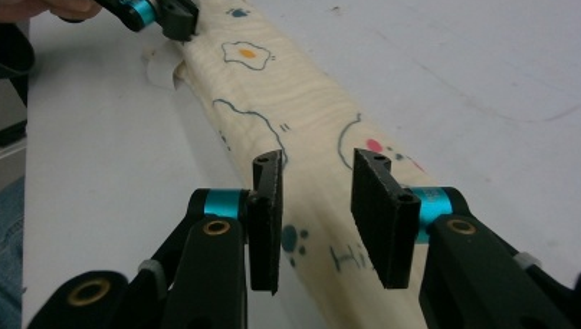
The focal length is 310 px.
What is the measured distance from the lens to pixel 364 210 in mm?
90

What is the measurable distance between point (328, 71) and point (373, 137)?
7.3 cm

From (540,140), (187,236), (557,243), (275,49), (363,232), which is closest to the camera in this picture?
(187,236)

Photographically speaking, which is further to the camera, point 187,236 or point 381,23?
point 381,23

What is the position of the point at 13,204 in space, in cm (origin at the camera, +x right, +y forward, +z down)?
(-27.2, 30.0, 4.0)

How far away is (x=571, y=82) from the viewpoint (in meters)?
0.169

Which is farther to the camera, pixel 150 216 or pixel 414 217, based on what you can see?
pixel 150 216

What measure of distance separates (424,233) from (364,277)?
0.116ft

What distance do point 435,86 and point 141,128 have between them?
192mm

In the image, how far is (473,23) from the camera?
20.9 centimetres

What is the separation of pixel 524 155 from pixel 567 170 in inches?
0.67

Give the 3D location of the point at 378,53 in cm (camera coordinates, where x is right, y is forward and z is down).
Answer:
(5.9, 21.0, -7.4)

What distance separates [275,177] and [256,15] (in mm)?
207

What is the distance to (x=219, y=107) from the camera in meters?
0.186

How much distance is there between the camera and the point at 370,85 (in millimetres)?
195

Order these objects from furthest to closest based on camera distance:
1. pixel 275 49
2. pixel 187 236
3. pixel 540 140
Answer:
pixel 275 49 > pixel 540 140 > pixel 187 236

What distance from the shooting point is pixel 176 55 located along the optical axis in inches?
9.55

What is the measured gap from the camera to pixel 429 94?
0.599ft

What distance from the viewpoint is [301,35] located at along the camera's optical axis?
0.237 metres

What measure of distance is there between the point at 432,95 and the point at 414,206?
13.4 centimetres

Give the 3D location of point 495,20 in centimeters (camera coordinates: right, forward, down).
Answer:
(13.5, 20.6, -9.5)

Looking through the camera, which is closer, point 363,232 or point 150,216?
point 363,232

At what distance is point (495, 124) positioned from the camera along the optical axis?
164 mm
